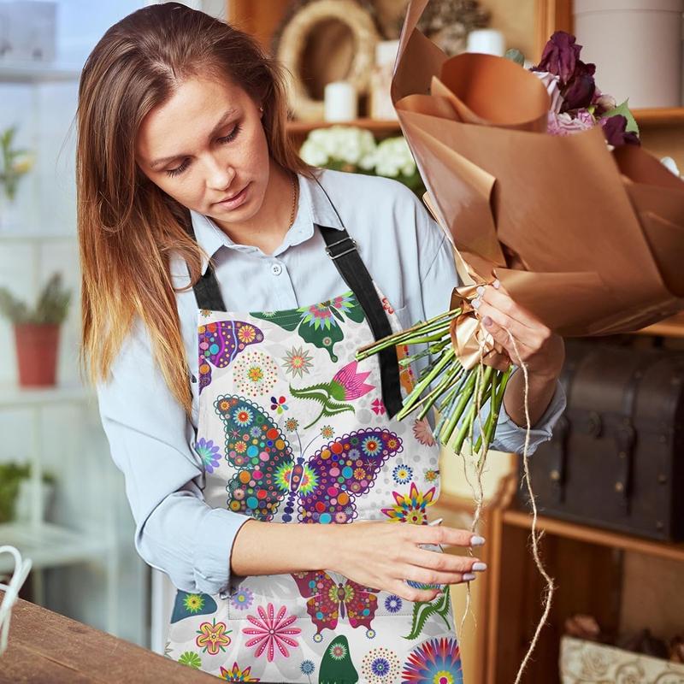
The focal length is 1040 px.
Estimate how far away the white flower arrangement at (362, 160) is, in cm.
278.3
